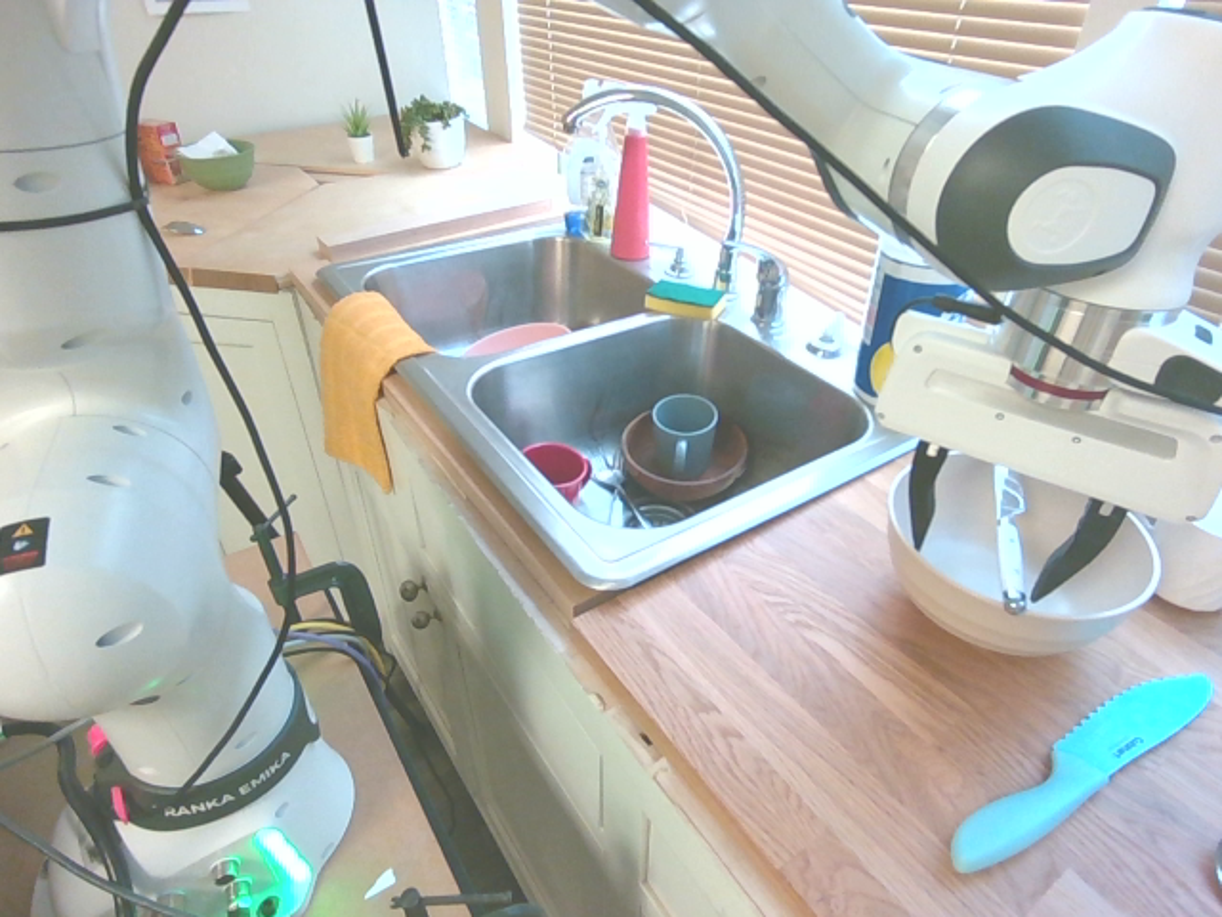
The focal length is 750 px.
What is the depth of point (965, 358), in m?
0.467
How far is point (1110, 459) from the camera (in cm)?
44.4
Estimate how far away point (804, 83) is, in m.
0.407
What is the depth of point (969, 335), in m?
0.467
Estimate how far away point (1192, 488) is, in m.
0.425
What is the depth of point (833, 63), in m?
0.405
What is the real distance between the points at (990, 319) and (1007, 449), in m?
0.083
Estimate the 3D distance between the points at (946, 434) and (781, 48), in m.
0.258
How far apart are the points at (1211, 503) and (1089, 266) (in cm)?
17.4
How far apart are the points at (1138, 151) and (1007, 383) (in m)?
0.161
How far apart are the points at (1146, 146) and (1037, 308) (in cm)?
10.2
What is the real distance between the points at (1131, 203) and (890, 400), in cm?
19.1
